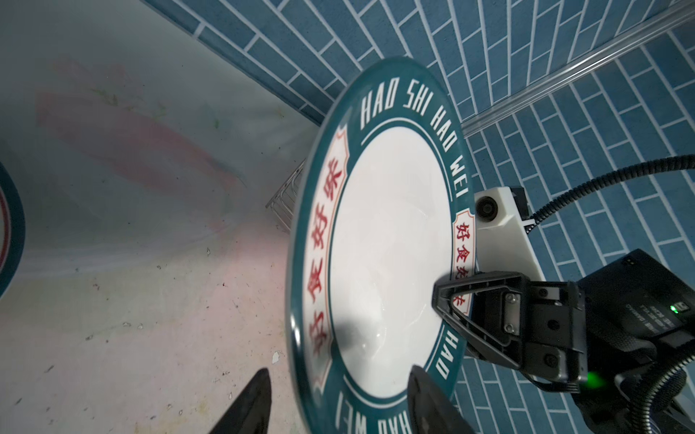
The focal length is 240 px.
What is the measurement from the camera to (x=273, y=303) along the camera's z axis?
0.307 m

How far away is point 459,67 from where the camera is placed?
1.727 ft

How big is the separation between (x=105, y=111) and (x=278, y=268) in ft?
0.738

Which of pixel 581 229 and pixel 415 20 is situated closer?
pixel 415 20

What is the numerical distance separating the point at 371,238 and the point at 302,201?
0.060 meters

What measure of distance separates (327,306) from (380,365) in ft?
0.195

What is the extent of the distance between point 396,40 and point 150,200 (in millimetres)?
458

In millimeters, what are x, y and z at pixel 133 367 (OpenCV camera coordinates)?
(-158, 93, 187)

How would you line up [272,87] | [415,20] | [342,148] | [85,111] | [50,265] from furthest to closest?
[272,87] > [415,20] > [85,111] > [50,265] > [342,148]

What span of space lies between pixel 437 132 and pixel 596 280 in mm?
185

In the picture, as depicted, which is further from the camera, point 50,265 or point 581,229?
point 581,229

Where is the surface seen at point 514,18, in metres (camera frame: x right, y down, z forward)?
(0.323, -0.376, 0.449)

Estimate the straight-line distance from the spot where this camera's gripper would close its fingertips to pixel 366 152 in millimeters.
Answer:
86

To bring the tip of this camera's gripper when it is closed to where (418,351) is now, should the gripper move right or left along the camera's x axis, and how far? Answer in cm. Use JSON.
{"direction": "right", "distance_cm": 5.2}

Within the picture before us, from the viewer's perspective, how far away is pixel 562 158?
621 millimetres

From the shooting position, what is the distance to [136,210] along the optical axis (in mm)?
219

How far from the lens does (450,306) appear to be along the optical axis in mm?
172

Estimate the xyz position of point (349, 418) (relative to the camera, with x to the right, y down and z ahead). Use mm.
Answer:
(5, 71, 102)

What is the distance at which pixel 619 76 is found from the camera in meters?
0.564

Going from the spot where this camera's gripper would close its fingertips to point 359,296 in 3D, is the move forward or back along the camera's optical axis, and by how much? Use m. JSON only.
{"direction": "forward", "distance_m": 0.022}

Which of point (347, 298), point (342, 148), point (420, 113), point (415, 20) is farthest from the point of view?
point (415, 20)

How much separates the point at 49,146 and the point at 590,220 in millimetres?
915

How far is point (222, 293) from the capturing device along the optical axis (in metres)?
0.260

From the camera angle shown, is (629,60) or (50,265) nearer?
(50,265)

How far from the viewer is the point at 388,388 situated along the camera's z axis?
13.1cm

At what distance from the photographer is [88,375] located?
0.168 metres

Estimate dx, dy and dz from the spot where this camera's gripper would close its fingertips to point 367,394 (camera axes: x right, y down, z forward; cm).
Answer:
(1.5, 1.9, 2.2)
